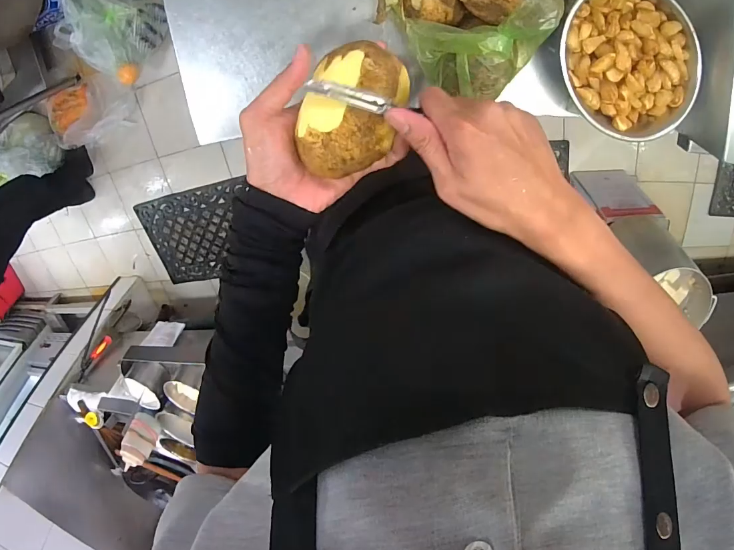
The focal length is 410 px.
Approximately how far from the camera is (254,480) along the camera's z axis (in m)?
0.23

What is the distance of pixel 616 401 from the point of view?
0.626 ft

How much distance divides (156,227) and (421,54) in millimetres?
1674

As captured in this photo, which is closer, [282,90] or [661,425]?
[661,425]

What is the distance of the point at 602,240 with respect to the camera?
272 mm

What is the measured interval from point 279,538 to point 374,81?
29.9 centimetres

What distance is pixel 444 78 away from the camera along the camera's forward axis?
37.2 centimetres

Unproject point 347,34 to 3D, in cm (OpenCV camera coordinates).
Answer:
(-2.0, -26.4, 39.4)

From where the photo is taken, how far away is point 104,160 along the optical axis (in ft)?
4.88

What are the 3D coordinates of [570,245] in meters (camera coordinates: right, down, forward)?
(0.147, -0.021, 0.269)

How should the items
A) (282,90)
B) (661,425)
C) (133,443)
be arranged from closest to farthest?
(661,425) < (282,90) < (133,443)

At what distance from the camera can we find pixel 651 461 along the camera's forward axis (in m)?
0.16

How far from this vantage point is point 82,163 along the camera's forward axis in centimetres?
149.2

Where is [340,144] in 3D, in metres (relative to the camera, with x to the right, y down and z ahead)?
(-0.019, -0.093, 0.283)

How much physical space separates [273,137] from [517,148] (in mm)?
174

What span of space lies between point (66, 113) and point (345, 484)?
5.747ft

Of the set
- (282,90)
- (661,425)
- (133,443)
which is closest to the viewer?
(661,425)

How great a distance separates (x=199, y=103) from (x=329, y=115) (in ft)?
0.92

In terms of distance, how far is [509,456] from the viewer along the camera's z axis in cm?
17.4

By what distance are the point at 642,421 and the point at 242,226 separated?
31.3 centimetres

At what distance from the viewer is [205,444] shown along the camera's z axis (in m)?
0.34
